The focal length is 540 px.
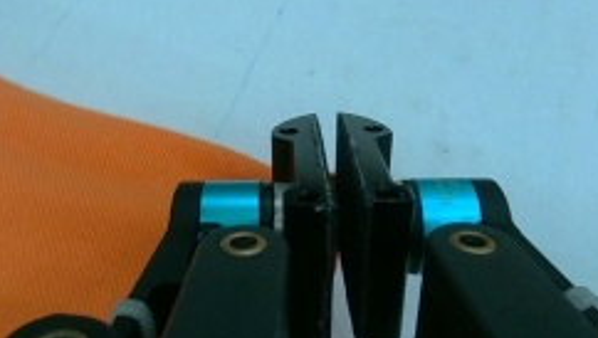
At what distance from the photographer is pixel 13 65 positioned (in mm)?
175

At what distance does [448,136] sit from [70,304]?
10.7 centimetres

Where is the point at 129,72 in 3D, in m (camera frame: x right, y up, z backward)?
(-0.053, 0.030, -0.169)

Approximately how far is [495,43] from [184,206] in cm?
11.6

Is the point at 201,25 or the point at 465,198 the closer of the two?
the point at 465,198

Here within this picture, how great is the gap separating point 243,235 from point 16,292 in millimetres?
81

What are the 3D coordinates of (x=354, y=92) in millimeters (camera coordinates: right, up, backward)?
(16, 22, -159)

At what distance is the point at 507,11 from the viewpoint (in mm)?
171

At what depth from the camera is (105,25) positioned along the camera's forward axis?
0.180 metres

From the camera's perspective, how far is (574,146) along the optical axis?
146 mm

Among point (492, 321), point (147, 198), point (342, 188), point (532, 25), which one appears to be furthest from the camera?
point (532, 25)

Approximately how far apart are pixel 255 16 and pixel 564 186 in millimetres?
106

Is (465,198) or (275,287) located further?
(465,198)

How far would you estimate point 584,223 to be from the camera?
135mm

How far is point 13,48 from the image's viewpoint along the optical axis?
0.178m

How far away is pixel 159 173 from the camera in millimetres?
141

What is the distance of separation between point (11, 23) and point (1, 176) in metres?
0.067

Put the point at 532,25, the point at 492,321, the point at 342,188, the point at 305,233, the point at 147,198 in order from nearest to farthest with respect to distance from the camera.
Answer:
the point at 492,321 < the point at 305,233 < the point at 342,188 < the point at 147,198 < the point at 532,25

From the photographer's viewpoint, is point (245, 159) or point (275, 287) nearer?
point (275, 287)

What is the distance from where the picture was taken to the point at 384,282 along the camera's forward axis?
0.088 meters

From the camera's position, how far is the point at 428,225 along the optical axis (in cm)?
8.8

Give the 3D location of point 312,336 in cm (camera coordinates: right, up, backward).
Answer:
(0.2, -2.8, -8.7)
